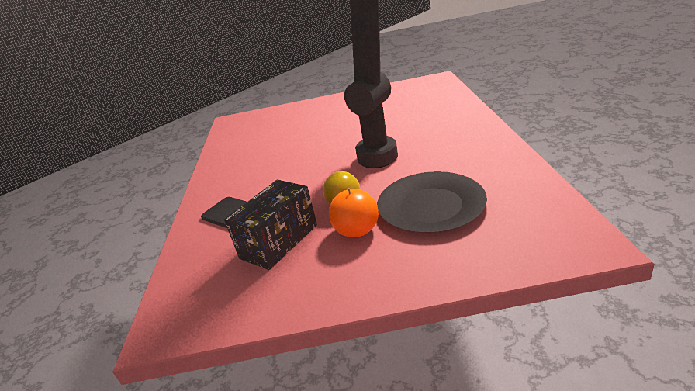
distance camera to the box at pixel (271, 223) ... 64.8 cm.
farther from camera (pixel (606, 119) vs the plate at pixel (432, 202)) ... Pixel (606, 119).
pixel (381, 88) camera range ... 80.6 cm.
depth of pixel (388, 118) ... 106.0 cm.
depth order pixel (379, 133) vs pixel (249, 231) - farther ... Pixel (379, 133).
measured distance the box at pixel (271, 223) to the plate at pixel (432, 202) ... 26.3 cm.
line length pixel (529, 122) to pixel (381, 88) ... 208.7 cm.
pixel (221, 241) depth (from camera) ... 74.7 cm.
